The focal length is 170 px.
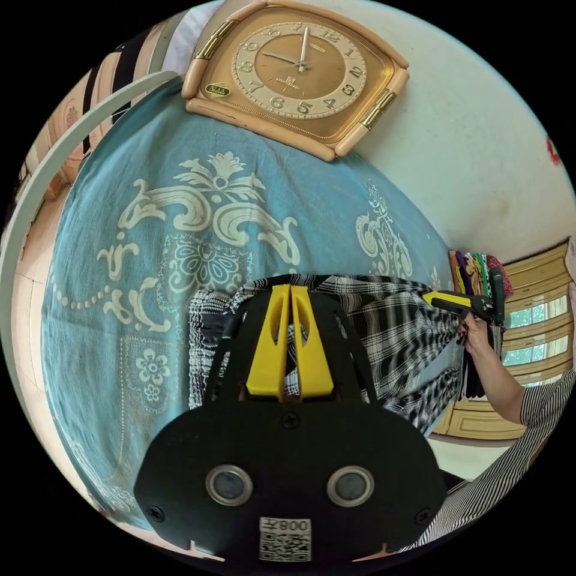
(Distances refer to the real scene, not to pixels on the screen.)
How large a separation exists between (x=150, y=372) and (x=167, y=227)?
170 millimetres

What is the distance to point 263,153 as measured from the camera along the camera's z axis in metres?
0.251

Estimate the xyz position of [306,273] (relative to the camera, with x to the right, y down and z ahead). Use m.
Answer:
(0.023, -0.028, 0.248)

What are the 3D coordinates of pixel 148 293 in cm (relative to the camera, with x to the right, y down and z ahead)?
(-15.7, 0.1, 14.5)

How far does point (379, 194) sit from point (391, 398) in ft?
1.853

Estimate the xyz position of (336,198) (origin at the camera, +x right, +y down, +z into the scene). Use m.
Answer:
(0.096, -0.200, 0.320)

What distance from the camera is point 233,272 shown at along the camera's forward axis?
19.7 cm

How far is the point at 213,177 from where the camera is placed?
0.201 metres

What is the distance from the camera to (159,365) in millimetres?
138

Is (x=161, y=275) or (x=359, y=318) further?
(x=359, y=318)

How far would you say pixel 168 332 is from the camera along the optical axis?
14.9cm

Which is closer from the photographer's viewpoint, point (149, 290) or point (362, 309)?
point (149, 290)

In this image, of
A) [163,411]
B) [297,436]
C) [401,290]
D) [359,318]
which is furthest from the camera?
[401,290]

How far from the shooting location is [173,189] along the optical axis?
169mm

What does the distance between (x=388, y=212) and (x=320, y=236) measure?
0.330 metres

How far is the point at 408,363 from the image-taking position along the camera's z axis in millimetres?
351

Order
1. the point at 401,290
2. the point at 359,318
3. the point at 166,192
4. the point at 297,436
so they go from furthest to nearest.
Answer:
the point at 401,290 > the point at 359,318 > the point at 166,192 > the point at 297,436

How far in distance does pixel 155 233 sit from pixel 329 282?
24.4 centimetres

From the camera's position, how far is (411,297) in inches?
15.77

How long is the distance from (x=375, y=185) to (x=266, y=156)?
0.378 metres

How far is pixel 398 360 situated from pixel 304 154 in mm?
520

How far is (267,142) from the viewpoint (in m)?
0.262

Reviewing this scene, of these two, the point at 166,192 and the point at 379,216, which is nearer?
the point at 166,192
